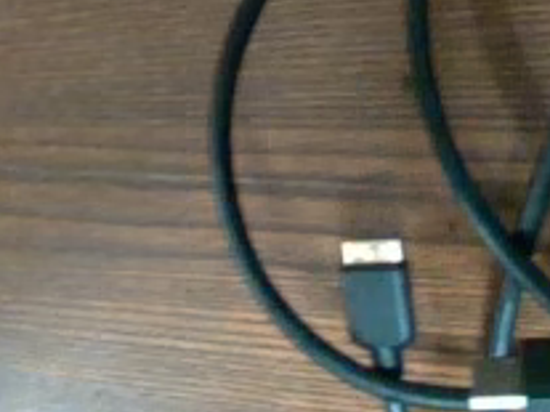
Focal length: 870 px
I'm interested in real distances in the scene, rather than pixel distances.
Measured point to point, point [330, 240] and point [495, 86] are 2.2 inches apart.
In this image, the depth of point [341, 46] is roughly 8.8 inches.
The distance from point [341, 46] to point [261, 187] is 1.7 inches.
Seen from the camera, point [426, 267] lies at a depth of 8.2 inches.
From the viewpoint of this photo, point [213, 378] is 9.4 inches away.
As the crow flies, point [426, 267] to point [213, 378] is 2.7 inches.
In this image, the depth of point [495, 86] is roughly 7.9 inches.
